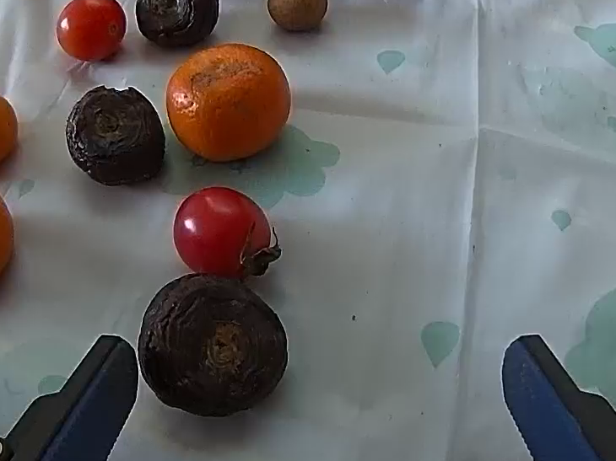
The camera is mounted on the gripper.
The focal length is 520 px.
1. At what distance from the camera does the wrinkled dark-brown round fruit at (213, 345) appear?
approximately 12.0 cm
2. Planning a pinch grasp on the wrinkled dark-brown round fruit at (213, 345): how wide is it?
approximately 3.7 cm
3. What depth would a depth sensor at the camera report for the tomato at (223, 234)?
approximately 14.1 cm
